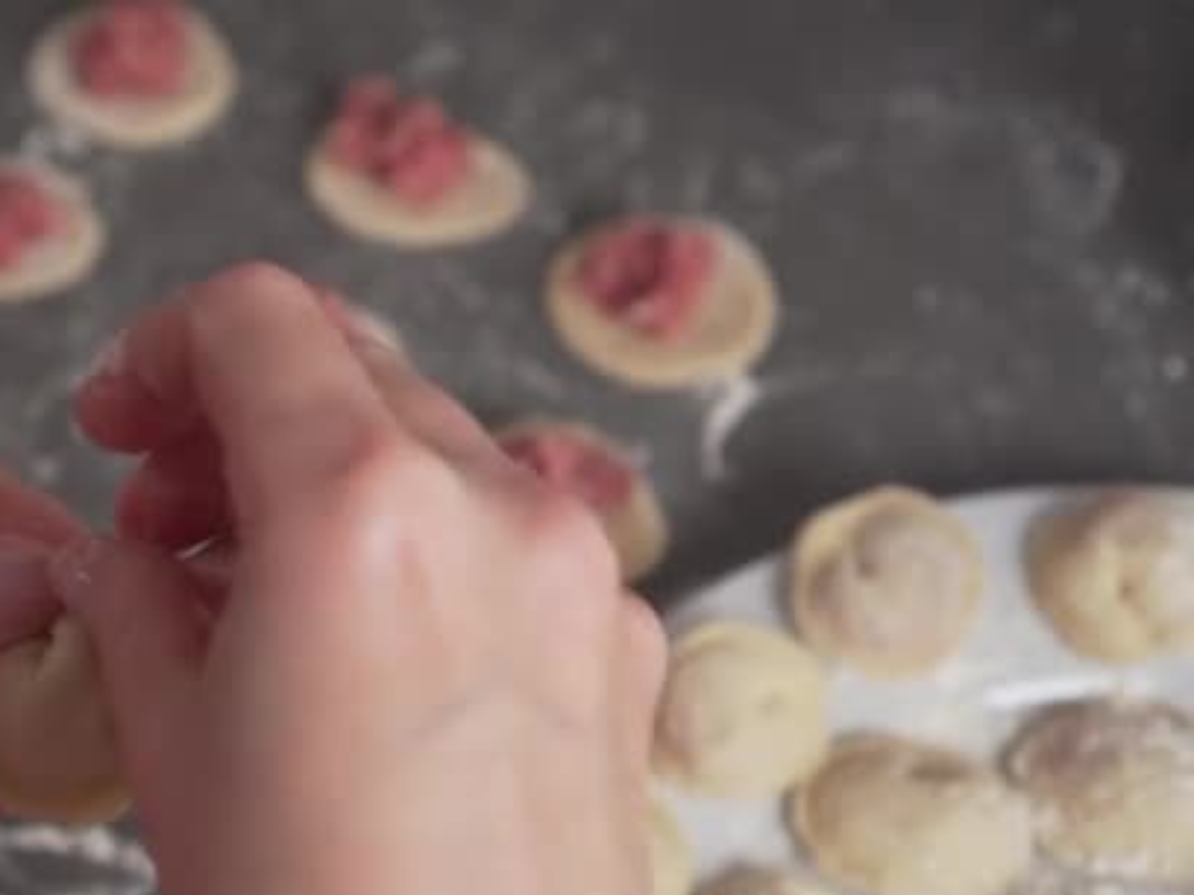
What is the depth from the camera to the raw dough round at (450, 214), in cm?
90.1
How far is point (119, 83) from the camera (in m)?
0.917
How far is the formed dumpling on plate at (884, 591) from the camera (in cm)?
82.0
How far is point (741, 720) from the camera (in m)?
0.805
